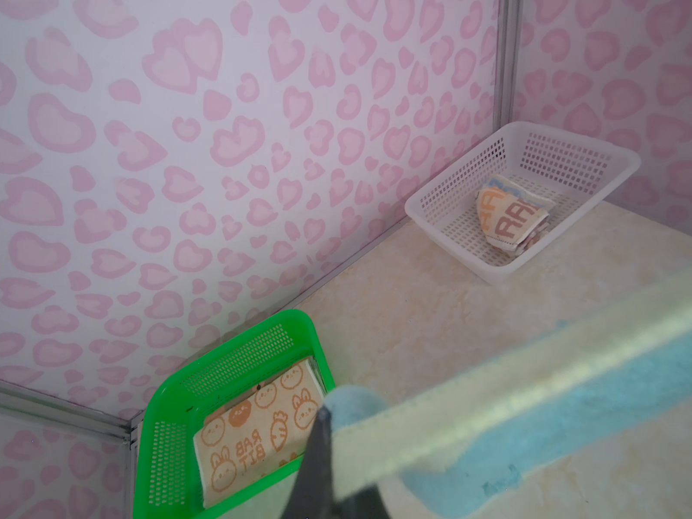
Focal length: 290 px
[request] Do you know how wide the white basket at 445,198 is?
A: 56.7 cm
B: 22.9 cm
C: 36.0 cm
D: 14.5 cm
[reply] C
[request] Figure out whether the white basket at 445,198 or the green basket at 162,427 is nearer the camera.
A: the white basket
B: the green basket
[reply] B
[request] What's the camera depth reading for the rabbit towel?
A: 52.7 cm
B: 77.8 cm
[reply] A
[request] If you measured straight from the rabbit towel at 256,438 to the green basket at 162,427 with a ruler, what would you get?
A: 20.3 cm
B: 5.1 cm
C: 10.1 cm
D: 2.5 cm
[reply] A
